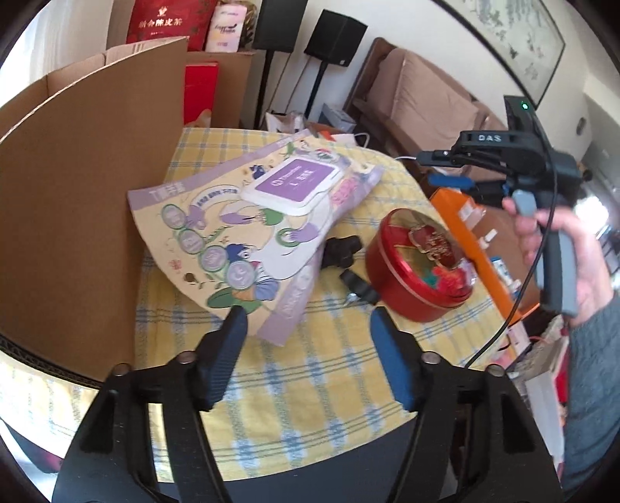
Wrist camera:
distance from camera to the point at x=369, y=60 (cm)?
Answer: 80.7
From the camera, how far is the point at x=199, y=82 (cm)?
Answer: 42.8
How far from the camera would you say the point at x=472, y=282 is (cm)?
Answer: 18.6
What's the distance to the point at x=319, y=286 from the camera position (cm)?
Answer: 19.3
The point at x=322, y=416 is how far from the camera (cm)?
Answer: 12.5
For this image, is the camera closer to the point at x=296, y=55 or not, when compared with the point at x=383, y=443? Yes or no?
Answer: No.
